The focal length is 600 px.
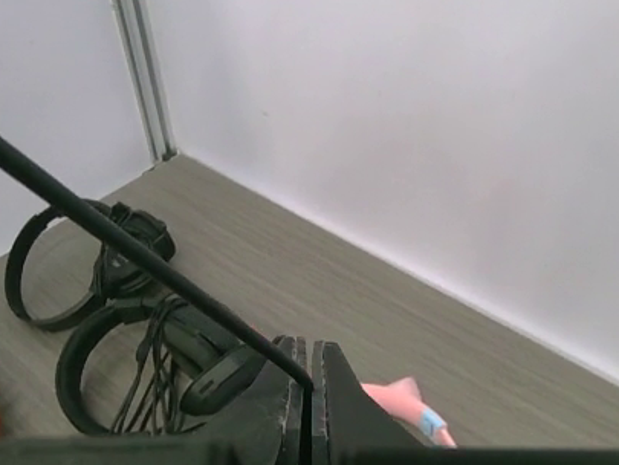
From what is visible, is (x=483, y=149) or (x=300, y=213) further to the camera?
(x=300, y=213)

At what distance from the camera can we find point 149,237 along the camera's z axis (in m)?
0.639

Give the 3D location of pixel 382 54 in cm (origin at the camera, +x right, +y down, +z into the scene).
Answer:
(6.8, -16.4, 57.1)

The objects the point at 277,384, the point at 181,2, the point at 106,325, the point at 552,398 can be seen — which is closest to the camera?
the point at 277,384

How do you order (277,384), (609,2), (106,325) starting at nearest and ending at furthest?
(277,384) < (609,2) < (106,325)

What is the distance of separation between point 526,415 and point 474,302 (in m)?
0.141

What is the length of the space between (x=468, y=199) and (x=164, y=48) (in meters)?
0.452

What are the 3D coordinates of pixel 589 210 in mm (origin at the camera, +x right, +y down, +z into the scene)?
(236, -18, 502)

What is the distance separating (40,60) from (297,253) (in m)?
0.378

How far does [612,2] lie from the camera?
0.418 meters

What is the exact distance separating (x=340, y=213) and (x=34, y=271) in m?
0.362

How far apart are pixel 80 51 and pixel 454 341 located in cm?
56.6

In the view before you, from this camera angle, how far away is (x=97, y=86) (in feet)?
2.615

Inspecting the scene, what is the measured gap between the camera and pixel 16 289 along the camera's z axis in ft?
2.116

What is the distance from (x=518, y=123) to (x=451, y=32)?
3.70 inches

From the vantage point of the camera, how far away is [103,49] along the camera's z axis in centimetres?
78.3

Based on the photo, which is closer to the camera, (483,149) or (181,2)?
(483,149)

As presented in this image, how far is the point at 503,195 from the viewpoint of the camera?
0.553m

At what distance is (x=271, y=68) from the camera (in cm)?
68.1

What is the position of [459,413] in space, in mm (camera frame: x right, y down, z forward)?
(137, 165, 530)

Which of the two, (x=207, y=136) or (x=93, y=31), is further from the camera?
(x=207, y=136)

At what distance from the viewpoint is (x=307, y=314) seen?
62.9cm

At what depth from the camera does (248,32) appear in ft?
2.226
